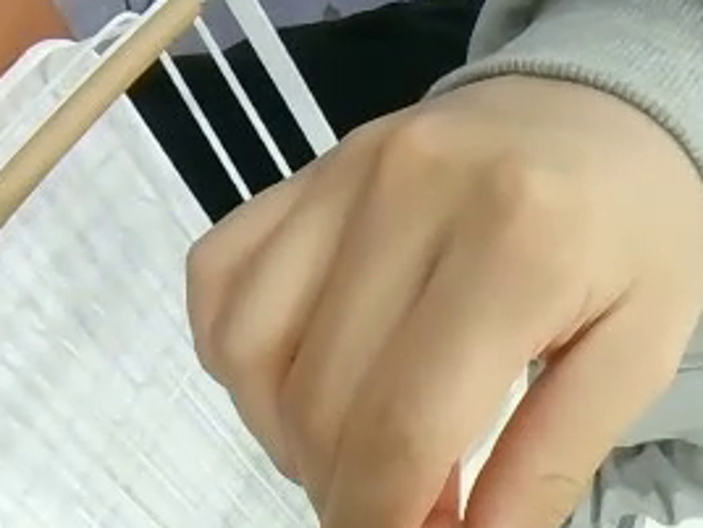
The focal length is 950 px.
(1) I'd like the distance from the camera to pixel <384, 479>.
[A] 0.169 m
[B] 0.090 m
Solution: [A]
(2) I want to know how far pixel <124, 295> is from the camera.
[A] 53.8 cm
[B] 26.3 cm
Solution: [A]
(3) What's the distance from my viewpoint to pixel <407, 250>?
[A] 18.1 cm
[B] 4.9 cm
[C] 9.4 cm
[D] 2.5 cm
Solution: [A]
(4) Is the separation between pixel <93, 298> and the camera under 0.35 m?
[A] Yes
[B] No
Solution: [B]
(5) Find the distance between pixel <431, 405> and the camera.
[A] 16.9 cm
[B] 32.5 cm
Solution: [A]
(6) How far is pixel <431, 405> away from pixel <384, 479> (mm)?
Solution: 16 mm.
